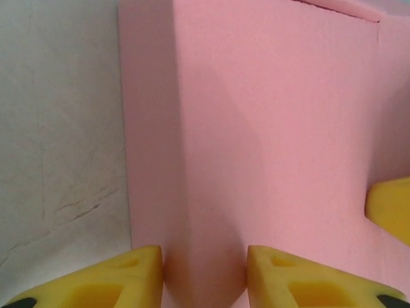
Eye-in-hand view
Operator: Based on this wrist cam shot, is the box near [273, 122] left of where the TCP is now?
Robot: Nope.
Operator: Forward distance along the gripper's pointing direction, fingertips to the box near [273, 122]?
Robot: About 1.0 inches, forward only.
